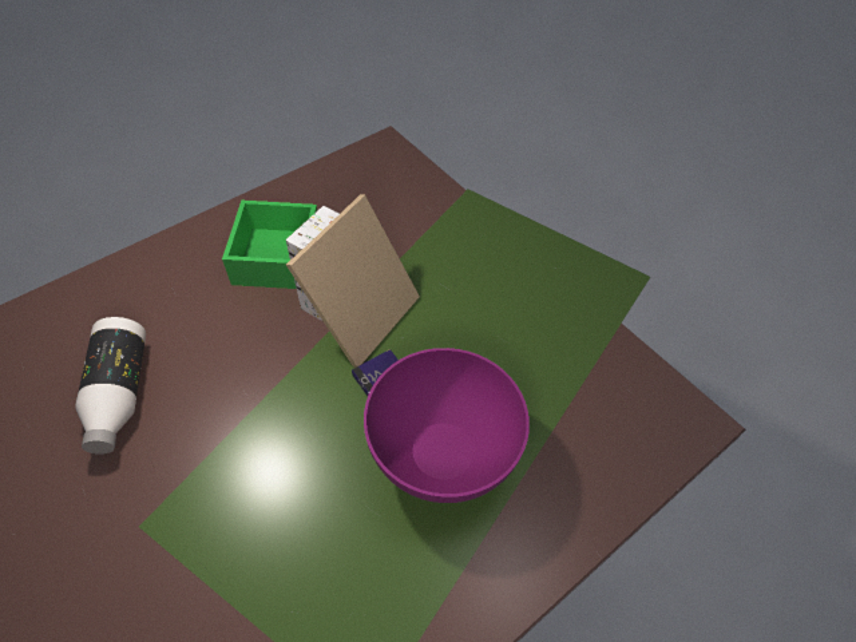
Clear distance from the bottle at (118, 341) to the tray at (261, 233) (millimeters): 118
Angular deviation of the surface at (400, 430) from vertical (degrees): 46
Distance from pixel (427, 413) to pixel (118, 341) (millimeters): 343
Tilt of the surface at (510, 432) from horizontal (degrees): 62
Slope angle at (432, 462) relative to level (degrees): 0
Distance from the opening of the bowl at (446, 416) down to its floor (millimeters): 76
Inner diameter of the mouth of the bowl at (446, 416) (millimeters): 154
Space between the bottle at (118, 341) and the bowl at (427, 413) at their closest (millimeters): 254
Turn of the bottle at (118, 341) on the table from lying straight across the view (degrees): 83
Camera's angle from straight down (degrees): 36
